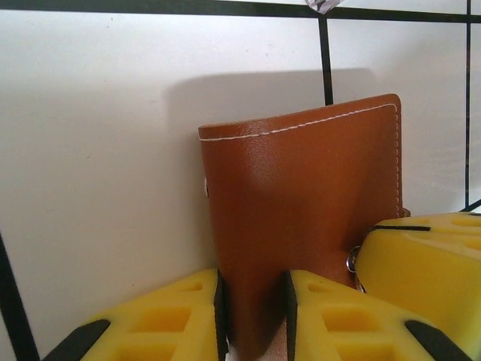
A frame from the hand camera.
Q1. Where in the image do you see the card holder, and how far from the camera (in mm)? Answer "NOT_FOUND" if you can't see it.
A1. (306, 216), 90 millimeters

